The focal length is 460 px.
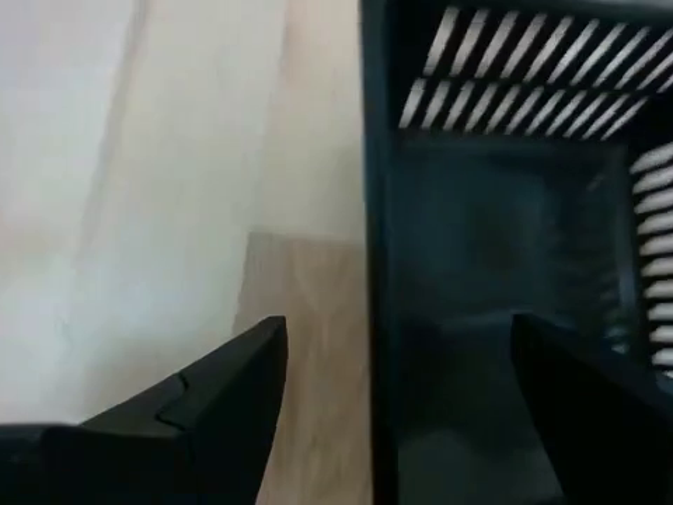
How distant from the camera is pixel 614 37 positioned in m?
0.104

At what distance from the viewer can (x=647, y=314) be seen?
0.464 ft

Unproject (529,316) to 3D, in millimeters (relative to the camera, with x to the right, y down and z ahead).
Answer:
(44, 15, 101)

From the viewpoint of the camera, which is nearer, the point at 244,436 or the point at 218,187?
the point at 244,436

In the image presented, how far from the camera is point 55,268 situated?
12.5cm

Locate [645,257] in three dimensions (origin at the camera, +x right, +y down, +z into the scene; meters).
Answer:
(0.101, 0.002, 0.142)

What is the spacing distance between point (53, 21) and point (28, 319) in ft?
0.279

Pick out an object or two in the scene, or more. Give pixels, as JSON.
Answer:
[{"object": "side wall", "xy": [375, 253]}]

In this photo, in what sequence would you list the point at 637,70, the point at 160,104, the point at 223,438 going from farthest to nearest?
the point at 160,104 > the point at 637,70 > the point at 223,438

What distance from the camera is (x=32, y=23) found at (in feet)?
0.439

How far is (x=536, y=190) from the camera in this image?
14.6 cm

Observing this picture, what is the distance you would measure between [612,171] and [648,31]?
0.056 meters

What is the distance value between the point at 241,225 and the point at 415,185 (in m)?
0.054

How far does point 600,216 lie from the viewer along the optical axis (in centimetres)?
14.8

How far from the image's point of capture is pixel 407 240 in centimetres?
13.8

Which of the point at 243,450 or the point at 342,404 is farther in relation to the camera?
the point at 342,404

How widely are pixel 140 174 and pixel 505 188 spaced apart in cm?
11.1

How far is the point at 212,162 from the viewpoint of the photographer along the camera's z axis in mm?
135
